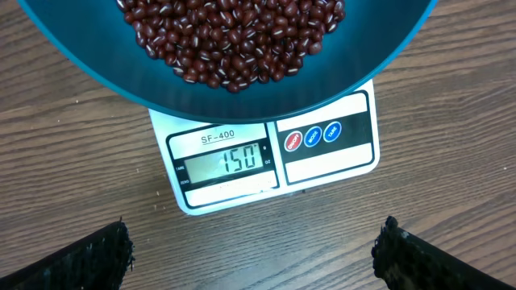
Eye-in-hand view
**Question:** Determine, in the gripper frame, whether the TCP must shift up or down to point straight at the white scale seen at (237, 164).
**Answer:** It's down.

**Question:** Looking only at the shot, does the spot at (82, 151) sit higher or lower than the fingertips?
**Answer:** The spot at (82, 151) is higher in the shot.

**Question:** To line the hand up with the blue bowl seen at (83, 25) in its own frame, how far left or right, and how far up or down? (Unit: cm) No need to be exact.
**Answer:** It's 7 cm left and 7 cm up in the gripper's frame.

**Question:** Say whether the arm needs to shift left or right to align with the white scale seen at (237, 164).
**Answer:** Pretty sure it's left.

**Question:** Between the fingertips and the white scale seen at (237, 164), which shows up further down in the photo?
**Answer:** In the photo, the fingertips appear further down.

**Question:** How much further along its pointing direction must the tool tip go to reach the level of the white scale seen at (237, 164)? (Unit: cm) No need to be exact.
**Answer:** Roughly 9 cm.

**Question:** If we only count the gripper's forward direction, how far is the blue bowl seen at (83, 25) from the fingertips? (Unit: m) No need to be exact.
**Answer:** It's 0.05 m.

